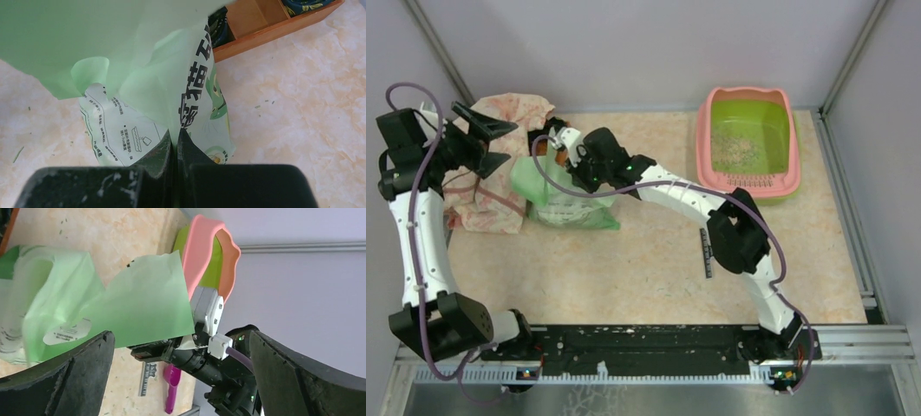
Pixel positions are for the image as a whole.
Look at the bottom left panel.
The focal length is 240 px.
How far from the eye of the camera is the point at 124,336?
21.1 centimetres

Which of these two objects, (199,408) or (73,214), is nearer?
(73,214)

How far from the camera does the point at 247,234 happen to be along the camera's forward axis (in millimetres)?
943

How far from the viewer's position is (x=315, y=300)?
2.984 feet

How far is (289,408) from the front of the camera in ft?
0.308

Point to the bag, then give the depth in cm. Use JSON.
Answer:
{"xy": [83, 305], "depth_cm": 24.1}

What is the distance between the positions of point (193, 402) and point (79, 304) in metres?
0.941

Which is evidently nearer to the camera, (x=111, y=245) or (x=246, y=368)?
(x=246, y=368)

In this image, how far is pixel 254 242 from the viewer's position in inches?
39.68

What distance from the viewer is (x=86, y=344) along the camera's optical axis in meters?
0.115

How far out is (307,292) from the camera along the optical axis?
926 mm

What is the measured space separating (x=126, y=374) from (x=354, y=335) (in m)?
0.797

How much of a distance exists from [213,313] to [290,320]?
0.808 meters

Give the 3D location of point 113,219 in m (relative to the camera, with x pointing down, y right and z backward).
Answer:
(-0.208, -0.156, -0.522)

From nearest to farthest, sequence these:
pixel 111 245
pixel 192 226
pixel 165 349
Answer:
1. pixel 165 349
2. pixel 111 245
3. pixel 192 226

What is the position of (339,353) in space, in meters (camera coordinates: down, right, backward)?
(0.153, 0.568, -0.853)

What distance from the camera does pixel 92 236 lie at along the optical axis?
1.561ft

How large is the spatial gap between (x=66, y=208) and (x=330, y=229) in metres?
0.836

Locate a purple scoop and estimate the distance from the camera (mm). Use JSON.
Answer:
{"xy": [170, 384], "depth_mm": 762}
